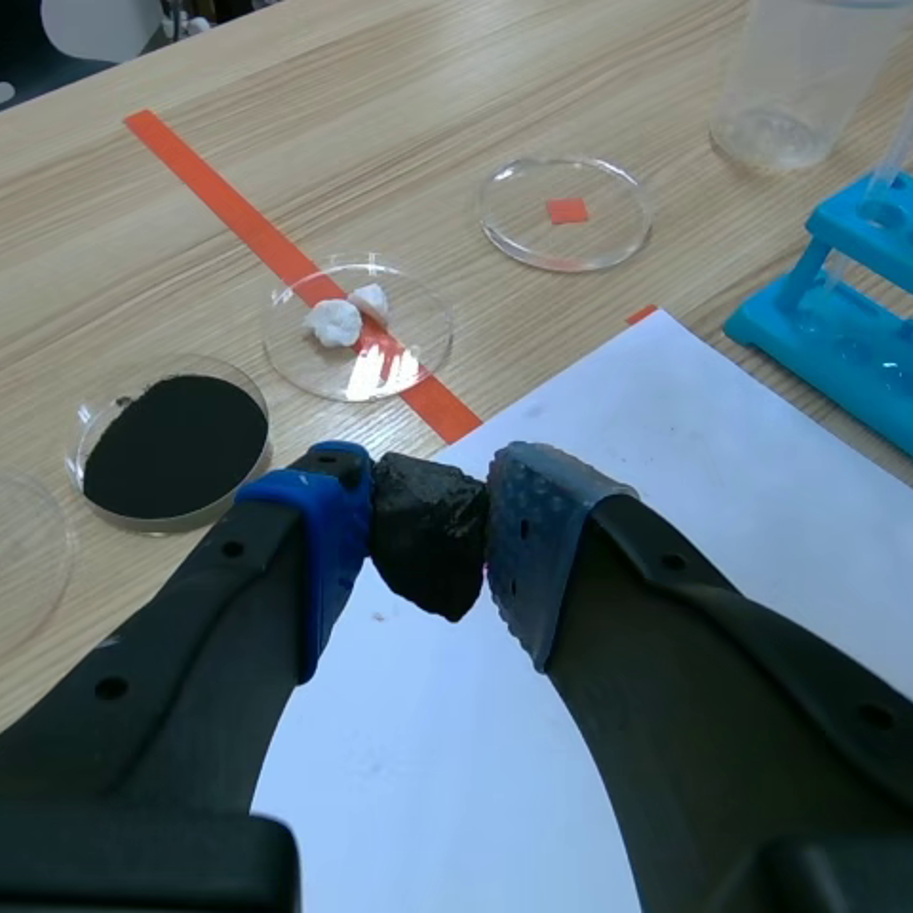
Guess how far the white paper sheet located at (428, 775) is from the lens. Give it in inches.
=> 10 in.
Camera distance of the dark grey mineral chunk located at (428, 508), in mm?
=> 139 mm.
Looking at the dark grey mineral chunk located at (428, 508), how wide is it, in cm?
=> 2 cm.
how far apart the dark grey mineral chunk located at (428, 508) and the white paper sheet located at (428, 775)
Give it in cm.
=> 15 cm.
